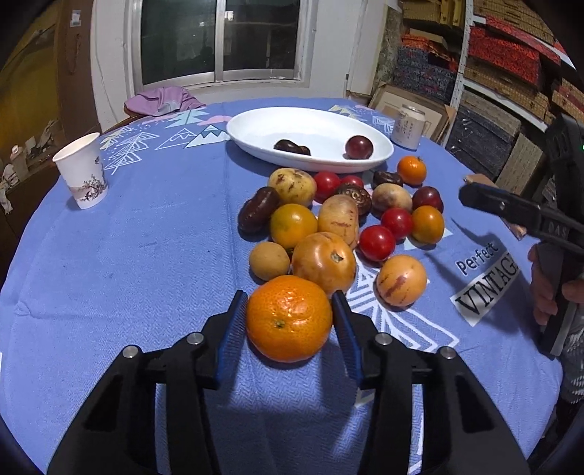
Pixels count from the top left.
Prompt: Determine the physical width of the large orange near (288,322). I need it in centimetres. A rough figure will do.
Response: 4 cm

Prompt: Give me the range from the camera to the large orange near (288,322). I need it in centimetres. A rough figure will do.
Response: 10 cm

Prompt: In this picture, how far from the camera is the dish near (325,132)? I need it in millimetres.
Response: 371 mm

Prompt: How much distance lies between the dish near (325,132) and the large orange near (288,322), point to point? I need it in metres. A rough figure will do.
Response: 0.37 m

